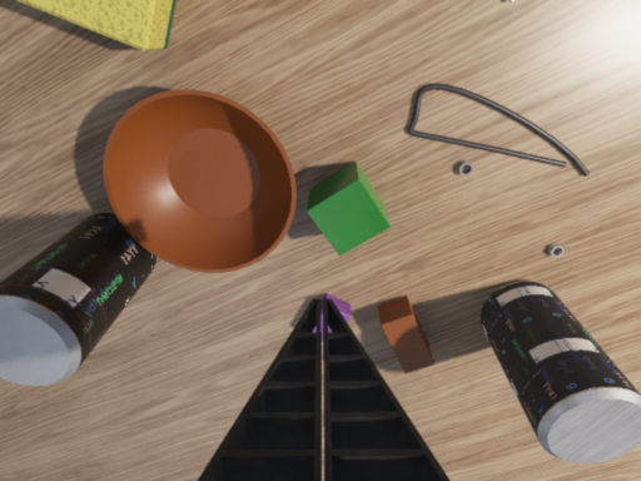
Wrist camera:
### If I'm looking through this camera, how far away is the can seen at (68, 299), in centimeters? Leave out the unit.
23.4

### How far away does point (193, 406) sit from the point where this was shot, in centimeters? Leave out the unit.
42.2

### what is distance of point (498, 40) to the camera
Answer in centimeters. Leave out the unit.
26.1

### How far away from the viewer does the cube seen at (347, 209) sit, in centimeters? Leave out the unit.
27.2

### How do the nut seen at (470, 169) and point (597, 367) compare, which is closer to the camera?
point (597, 367)

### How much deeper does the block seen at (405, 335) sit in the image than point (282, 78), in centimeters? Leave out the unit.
6.1

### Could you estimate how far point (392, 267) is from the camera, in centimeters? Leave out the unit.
33.9

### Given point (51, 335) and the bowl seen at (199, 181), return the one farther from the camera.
bowl seen at (199, 181)

